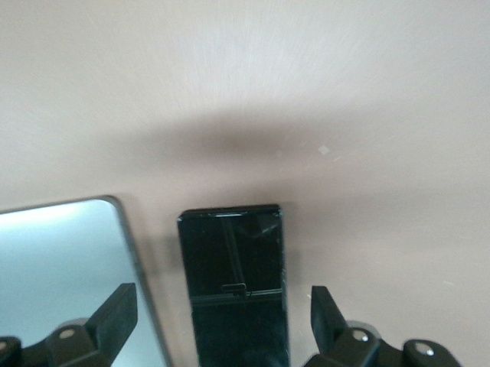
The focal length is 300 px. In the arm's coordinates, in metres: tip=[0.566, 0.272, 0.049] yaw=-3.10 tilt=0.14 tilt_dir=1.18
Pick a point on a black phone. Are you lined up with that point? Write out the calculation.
Black phone: pixel (232, 248)
Going straight down, the gripper lands at: (233, 262)
Offset right in the picture ≈ -0.001 m
Offset up in the picture ≈ 0.010 m
Picture right, in the arm's axes = (cos(yaw), sin(yaw)) = (cos(-3.10), sin(-3.10)) = (-0.999, -0.042)
Picture up, in the arm's axes = (-sin(yaw), cos(yaw)) = (0.042, -0.999)
Move = offset right × picture right + offset up × picture up = -0.001 × (-0.999, -0.042) + 0.010 × (0.042, -0.999) = (0.001, -0.010) m
New position = tip + move = (0.566, 0.272) + (0.001, -0.010) = (0.567, 0.262) m
Length of the move = √(0.001² + (-0.010)²) = 0.010 m
Lined up (within 0.02 m)? 0.010 < 0.02, so yes
